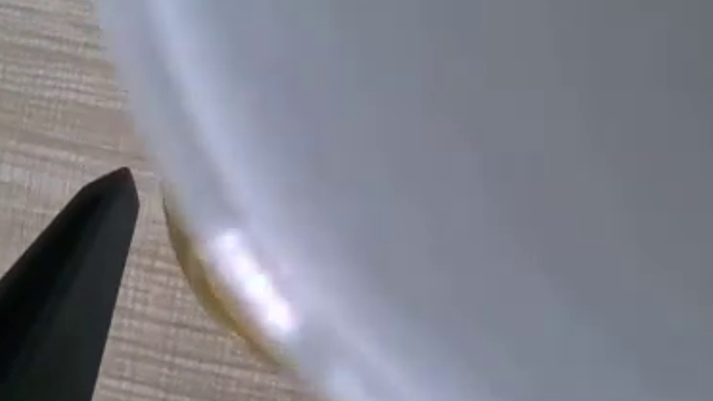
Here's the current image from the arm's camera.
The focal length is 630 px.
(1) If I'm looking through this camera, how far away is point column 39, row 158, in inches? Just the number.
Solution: 7.4
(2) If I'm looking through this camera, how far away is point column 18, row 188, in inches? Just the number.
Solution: 7.4
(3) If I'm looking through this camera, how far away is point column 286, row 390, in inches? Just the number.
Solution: 7.6
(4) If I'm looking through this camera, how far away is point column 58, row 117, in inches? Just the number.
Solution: 7.5
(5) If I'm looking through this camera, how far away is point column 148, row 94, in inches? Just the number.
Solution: 7.5
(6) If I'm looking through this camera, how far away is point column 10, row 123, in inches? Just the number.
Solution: 7.4
